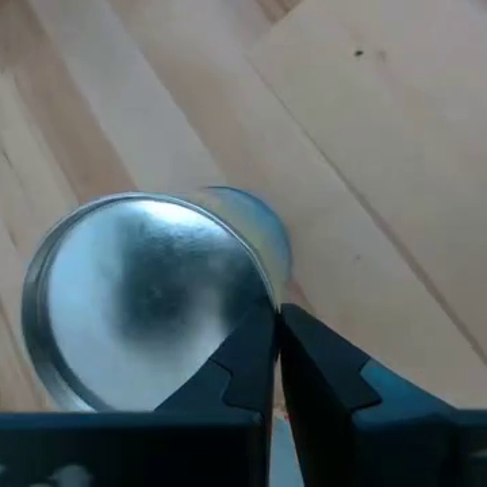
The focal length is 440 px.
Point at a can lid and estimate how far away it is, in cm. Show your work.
Location: (144, 288)
Opposite edges: (42, 380), (211, 214)
Span in pixels = √((211 - 42)² + (380 - 214)²) = 237 px
Real span ≈ 6.9 cm
Depth = focal length × real span / span in pixels = 440 × 6.9 / 237 = 12.8 cm
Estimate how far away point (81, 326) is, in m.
0.127
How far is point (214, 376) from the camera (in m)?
0.069
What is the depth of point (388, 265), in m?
0.188
